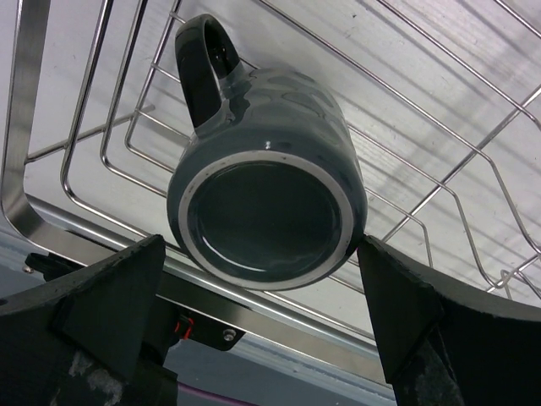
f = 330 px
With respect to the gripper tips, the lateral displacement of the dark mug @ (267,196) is 5mm to the right.
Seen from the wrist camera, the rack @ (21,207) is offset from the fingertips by 108mm to the left.
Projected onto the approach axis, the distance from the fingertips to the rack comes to 19mm.
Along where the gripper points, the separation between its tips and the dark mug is 6mm.
